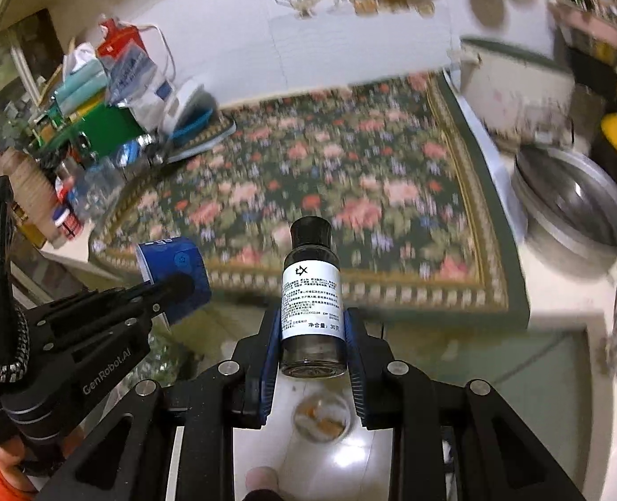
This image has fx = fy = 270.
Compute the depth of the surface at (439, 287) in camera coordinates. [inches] 10.5 inches
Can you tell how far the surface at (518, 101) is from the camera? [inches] 11.3 inches
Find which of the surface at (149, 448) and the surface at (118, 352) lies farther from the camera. the surface at (118, 352)
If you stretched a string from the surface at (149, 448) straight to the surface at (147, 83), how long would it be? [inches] 30.8 inches
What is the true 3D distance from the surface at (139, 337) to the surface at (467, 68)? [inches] 21.8 inches
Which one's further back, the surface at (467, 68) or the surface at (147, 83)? the surface at (147, 83)
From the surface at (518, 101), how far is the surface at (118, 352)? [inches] 21.0 inches
